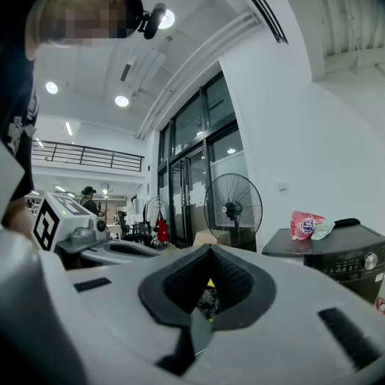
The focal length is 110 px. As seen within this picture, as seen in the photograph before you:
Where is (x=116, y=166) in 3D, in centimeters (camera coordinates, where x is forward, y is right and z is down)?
(423.9, -310.7, -102.9)

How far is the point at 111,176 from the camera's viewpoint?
159.56 inches

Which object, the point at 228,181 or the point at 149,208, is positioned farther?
the point at 149,208

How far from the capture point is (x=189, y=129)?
118.59 inches

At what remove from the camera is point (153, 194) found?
3945 millimetres

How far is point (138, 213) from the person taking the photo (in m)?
4.306

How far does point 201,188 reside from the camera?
96.15 inches

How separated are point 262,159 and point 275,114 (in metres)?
0.598

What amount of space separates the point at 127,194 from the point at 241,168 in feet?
16.892

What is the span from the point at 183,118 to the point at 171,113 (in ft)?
2.372

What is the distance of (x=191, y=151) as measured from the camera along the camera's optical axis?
2.695m

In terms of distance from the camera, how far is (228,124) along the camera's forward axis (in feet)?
6.109

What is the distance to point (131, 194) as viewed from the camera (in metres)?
5.175

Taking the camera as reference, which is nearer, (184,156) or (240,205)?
(240,205)

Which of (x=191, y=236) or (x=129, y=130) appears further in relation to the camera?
(x=129, y=130)

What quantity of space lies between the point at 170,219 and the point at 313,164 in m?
3.250

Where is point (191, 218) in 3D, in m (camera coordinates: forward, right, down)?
(2.687, -0.034, 0.622)

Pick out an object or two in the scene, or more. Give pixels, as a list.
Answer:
- washing machine (340, 253)
